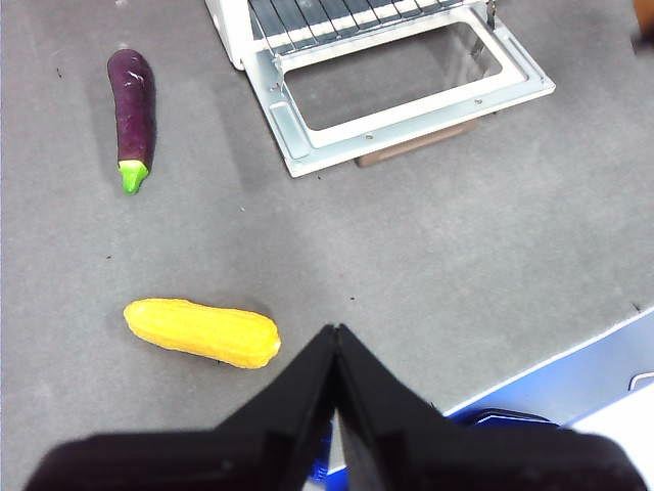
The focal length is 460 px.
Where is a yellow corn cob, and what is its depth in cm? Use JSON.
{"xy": [203, 331], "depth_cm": 37.8}
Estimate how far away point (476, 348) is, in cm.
42.0
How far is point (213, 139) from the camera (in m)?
0.505
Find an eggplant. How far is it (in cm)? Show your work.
Pixel: (133, 112)
Edge pixels: (116, 122), (155, 118)
Span in the image = √((155 - 116)² + (122 - 118)²) = 39 px
Physical span ≈ 4.2 cm
Distance = focal length × physical span / span in the image = 460 × 4.2 / 39 = 49.5 cm
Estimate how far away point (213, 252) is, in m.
0.452
